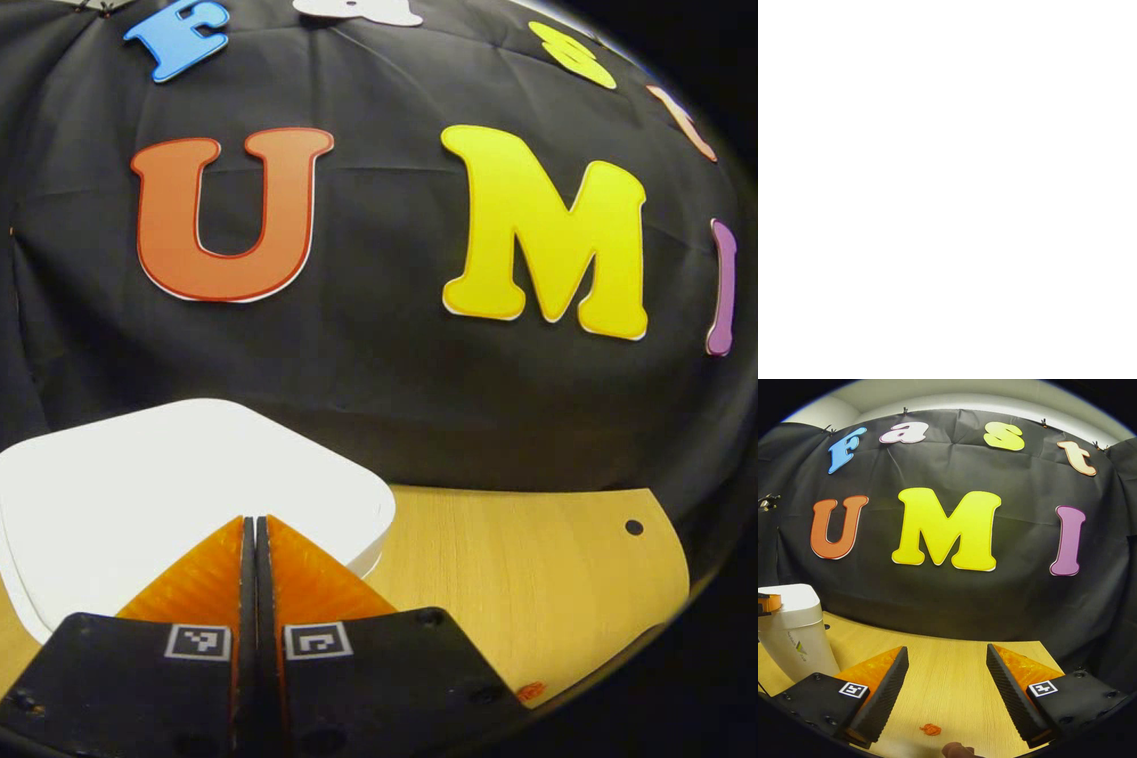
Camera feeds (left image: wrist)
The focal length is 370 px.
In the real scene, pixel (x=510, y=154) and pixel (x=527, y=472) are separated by 53.4 centimetres, point to point.
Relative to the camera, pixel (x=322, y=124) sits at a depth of 37.1 centimetres.
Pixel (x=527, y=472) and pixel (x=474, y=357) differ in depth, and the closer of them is pixel (x=474, y=357).
